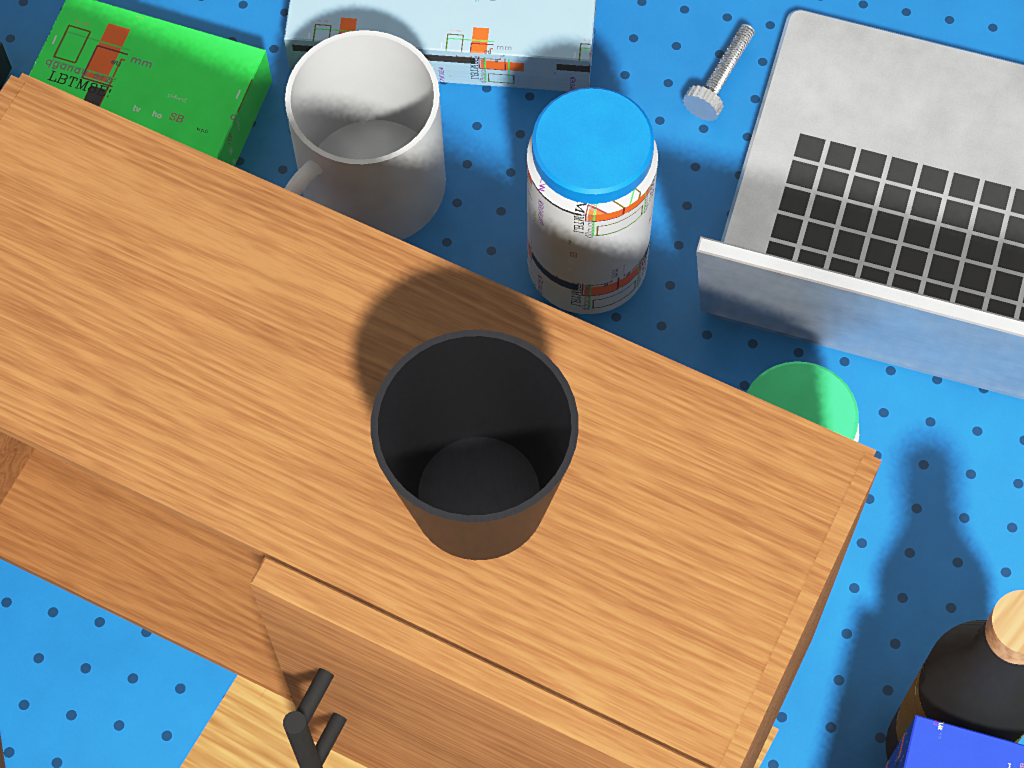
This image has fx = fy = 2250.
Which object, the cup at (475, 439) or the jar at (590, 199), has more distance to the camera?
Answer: jar
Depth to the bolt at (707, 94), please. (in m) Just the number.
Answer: 1.37
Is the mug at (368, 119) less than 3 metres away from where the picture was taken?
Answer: yep
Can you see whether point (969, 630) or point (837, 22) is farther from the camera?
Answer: point (837, 22)
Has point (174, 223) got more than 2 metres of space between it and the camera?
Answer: nope
